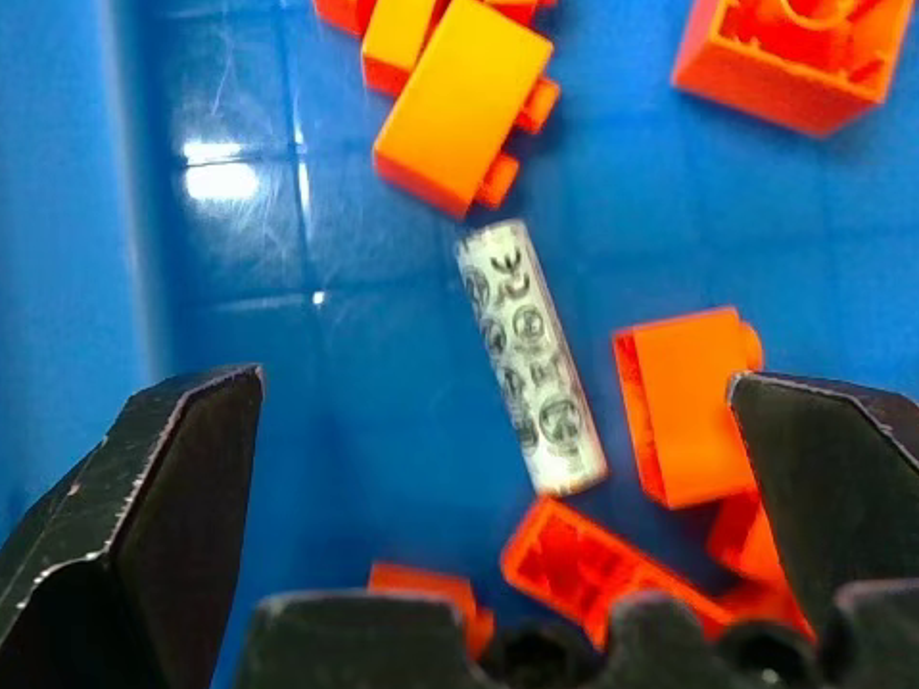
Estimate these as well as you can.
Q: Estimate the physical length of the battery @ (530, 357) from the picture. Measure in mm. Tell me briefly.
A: Maybe 48 millimetres.
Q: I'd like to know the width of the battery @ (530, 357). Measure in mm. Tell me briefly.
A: Around 13 millimetres across.
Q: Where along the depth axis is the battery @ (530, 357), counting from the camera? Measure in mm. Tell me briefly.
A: Estimated at 129 millimetres.
